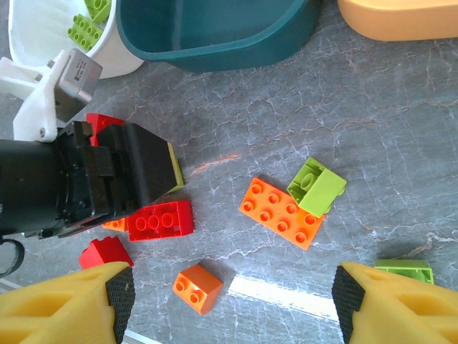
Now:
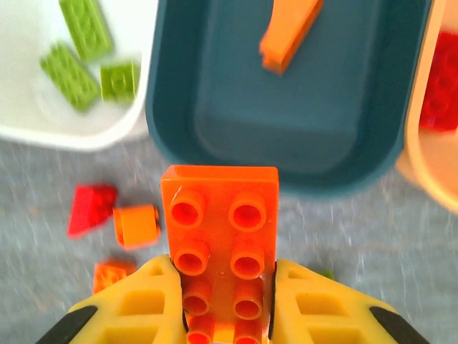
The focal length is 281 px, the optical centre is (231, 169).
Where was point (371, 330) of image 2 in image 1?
on the gripper
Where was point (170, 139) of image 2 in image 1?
[138, 41]
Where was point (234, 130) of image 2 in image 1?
[206, 42]
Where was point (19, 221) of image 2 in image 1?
hidden
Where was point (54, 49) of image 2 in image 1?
[75, 18]
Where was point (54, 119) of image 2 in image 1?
hidden
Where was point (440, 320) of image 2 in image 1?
[436, 192]
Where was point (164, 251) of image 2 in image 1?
hidden
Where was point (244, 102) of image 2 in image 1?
[212, 16]
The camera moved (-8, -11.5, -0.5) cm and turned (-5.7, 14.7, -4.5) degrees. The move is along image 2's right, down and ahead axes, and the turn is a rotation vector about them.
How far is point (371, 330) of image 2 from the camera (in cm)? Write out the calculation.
Same point in image 1: it moves with the camera, so can't triangulate
Estimated depth ≈ 5.5 cm
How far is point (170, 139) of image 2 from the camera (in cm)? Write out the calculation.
Same point in image 1: (138, 41)
Lens distortion: small
With the camera's turn undone = (138, 41) rotated by (5.7, -14.7, 4.5) degrees = (54, -26)
Disparity in y = -26 - 139 = -165 px
Pixels from centre = -26 - 169 = -195 px
Depth = (focal length · move down - pixels from centre · move ahead) / disparity = (281 · (-11.5) - (-195) · (-0.5)) / (-165) = (-3231.5 - 97.5) / (-165) = -3329 / (-165) = 20.2 cm
